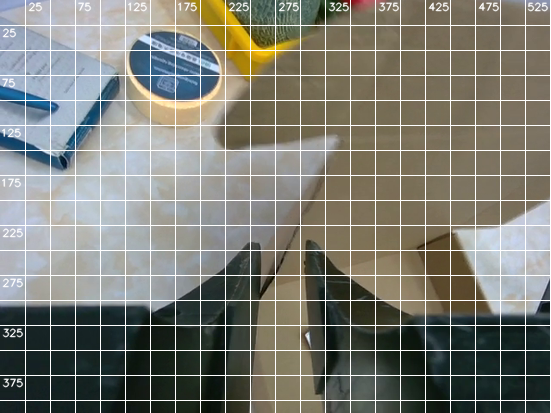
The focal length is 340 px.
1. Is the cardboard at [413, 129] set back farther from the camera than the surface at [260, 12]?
no
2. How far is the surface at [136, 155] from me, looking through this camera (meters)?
0.353
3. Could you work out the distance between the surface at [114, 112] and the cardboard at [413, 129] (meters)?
0.325
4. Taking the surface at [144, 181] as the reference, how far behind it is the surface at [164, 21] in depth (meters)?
0.084
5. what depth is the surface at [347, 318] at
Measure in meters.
0.068
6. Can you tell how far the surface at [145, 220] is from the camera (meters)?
0.332
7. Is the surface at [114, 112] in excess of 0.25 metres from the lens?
yes
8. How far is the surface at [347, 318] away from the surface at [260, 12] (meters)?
0.391
